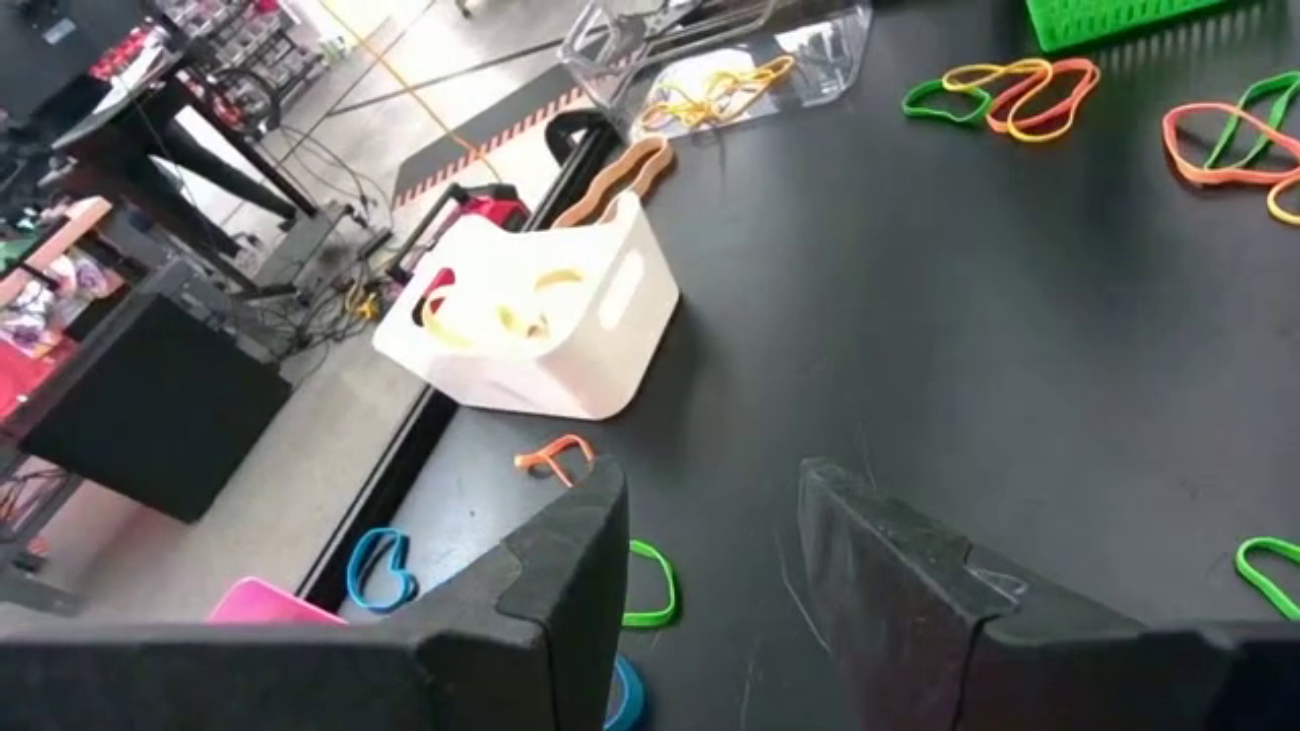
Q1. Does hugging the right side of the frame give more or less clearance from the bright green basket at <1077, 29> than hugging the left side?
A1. less

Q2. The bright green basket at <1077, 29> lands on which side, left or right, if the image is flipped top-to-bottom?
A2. right

